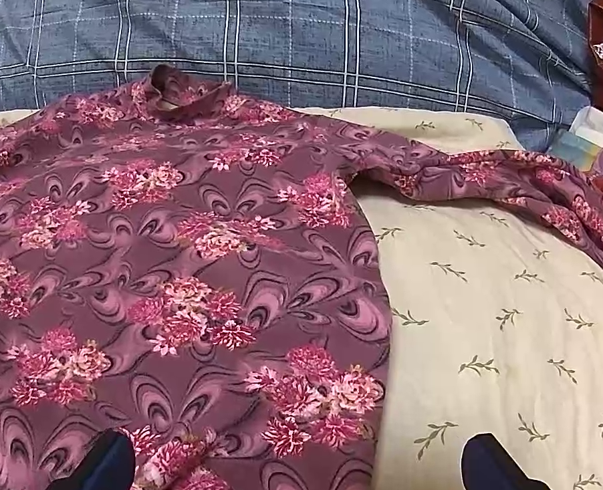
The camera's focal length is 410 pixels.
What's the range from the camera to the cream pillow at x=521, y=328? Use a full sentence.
The depth of the cream pillow at x=521, y=328 is 23.2 centimeters.
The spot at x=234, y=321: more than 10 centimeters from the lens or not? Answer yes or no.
Yes
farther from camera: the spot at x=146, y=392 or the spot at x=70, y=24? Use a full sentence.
Ranking the spot at x=146, y=392 and the spot at x=70, y=24 by depth, the farther comes out as the spot at x=70, y=24.
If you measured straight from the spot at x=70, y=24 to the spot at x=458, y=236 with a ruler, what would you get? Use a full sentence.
Going straight from the spot at x=70, y=24 to the spot at x=458, y=236 covers 54.9 centimeters.
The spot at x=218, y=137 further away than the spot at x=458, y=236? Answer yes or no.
Yes
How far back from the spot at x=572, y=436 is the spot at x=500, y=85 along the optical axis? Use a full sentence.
The range offset of the spot at x=500, y=85 beyond the spot at x=572, y=436 is 29.6 centimeters.
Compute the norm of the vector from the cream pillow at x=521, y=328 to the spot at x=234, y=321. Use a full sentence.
Measured point to point, the cream pillow at x=521, y=328 and the spot at x=234, y=321 are 17.8 centimeters apart.
